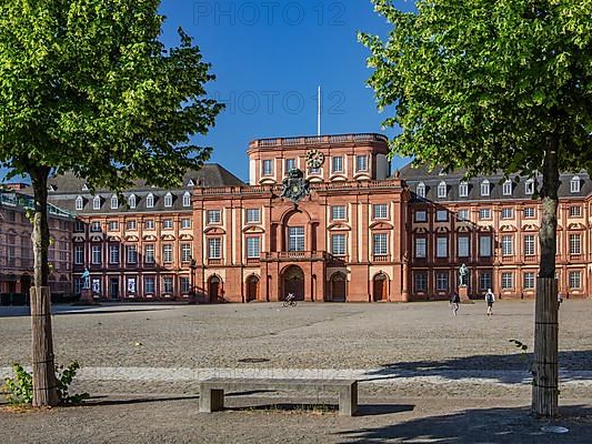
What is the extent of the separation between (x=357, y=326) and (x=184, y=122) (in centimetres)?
2189

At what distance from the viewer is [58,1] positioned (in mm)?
11917

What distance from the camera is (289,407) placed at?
11.9 meters

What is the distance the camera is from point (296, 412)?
11563 mm

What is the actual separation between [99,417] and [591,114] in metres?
7.85

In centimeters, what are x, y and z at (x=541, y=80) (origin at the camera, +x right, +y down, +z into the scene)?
(300, -173, 989)

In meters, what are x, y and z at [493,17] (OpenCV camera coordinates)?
(2.50, -2.59, 10.25)

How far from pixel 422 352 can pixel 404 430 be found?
1083cm

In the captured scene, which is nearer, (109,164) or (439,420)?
(439,420)

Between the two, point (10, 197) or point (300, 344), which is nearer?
point (300, 344)

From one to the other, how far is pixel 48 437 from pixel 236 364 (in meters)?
8.39

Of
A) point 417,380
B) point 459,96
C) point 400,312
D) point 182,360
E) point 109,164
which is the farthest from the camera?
point 400,312

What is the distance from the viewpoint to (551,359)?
34.8 feet

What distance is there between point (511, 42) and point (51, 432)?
751 centimetres

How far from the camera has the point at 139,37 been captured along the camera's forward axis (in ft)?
39.4

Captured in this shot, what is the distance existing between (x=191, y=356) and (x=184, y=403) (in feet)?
25.3

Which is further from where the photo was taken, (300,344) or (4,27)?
(300,344)

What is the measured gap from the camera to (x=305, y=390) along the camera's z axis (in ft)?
37.3

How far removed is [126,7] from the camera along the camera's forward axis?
11.9 meters

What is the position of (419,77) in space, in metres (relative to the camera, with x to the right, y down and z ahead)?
(1.71, -2.01, 11.24)

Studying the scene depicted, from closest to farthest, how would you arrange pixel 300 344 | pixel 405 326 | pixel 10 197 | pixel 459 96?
1. pixel 459 96
2. pixel 300 344
3. pixel 405 326
4. pixel 10 197

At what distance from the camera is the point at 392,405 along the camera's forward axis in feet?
39.3

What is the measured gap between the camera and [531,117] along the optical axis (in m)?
10.6
